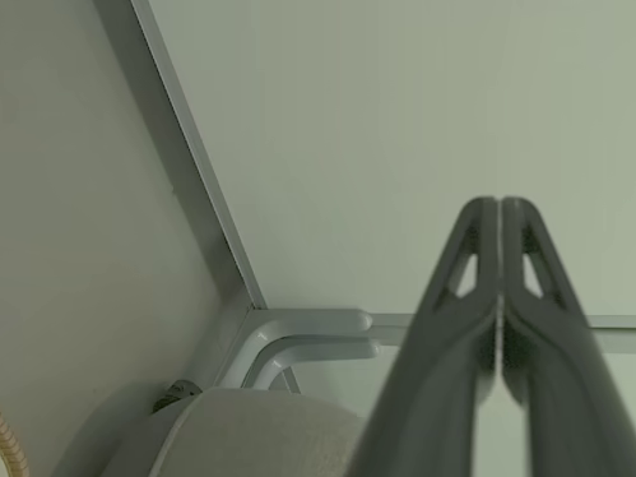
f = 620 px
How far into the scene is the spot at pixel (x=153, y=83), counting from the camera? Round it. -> around 93 cm
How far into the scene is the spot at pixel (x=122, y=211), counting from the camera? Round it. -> around 85 cm
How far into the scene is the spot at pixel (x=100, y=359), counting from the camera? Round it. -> around 80 cm
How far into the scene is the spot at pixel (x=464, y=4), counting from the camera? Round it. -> around 65 cm
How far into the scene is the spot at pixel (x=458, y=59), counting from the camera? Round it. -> around 69 cm
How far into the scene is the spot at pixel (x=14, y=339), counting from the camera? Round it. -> around 70 cm
